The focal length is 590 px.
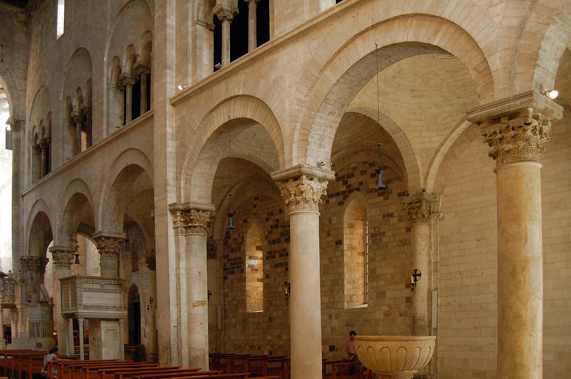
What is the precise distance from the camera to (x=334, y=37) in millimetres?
10570

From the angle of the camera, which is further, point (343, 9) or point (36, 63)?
point (36, 63)

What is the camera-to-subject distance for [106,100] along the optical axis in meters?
19.4

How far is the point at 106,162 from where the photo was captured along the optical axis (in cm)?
1867

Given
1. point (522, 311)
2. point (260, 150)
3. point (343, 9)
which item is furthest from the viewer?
point (260, 150)

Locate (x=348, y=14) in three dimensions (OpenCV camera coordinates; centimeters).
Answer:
(109, -306, 1034)

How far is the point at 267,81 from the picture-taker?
39.4ft

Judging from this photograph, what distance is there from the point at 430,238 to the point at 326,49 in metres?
6.08

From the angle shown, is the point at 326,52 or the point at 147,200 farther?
the point at 147,200

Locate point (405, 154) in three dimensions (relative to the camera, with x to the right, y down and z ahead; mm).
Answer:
(3009, -876, 14852)

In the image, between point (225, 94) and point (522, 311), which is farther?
point (225, 94)

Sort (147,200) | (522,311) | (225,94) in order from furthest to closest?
(147,200), (225,94), (522,311)

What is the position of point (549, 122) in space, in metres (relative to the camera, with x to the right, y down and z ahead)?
(3.46, -0.87, 7.77)

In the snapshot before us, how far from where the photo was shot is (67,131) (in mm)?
22750

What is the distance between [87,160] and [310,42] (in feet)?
38.3

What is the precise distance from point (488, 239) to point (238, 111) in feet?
20.7

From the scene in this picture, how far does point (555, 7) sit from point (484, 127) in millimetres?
1719

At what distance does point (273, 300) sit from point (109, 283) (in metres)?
5.74

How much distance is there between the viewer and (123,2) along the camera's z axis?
61.4ft

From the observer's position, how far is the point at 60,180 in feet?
72.9

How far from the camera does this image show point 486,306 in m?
13.2

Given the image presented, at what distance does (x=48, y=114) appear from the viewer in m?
24.8

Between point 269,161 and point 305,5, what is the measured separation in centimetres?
727
